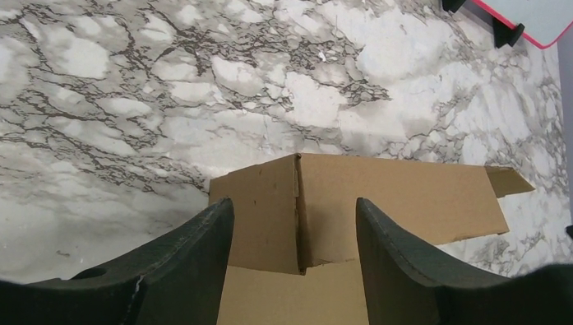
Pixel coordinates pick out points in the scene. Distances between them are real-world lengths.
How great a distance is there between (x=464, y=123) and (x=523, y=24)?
0.19 m

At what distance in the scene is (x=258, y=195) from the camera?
0.18 m

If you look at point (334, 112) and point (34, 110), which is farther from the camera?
point (334, 112)

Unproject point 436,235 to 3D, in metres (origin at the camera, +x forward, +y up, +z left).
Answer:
(0.198, -0.042, -0.086)

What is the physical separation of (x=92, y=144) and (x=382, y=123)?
240 millimetres

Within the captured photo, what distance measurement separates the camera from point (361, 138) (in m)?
0.31

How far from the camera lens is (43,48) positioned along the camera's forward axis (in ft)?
0.60

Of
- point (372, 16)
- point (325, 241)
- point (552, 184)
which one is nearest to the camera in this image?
point (325, 241)

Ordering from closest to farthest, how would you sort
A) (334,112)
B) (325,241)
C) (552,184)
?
(325,241), (334,112), (552,184)

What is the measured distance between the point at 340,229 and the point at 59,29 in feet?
0.57

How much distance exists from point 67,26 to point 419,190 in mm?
209

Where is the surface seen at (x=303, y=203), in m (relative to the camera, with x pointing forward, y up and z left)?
(0.153, -0.018, -0.008)

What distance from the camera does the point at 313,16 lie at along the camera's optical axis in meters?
0.29

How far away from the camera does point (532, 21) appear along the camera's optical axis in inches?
18.86

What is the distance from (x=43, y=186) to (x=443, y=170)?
22.4cm

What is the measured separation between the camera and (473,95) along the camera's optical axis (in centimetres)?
44.4

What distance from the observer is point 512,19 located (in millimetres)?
461

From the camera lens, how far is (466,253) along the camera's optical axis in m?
0.41

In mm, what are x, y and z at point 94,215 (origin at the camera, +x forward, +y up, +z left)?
(190, -28, 98)

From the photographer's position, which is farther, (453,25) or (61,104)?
(453,25)

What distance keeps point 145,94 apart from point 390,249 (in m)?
0.17

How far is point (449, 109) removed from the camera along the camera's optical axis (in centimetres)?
40.6

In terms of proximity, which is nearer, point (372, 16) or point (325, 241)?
point (325, 241)
